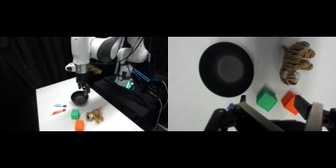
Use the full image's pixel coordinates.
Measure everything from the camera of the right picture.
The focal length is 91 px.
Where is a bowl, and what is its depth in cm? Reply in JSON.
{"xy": [226, 68], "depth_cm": 33.7}
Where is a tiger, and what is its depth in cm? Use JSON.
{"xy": [295, 61], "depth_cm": 26.1}
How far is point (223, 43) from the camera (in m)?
0.263
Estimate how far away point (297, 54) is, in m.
0.256
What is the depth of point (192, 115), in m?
0.406
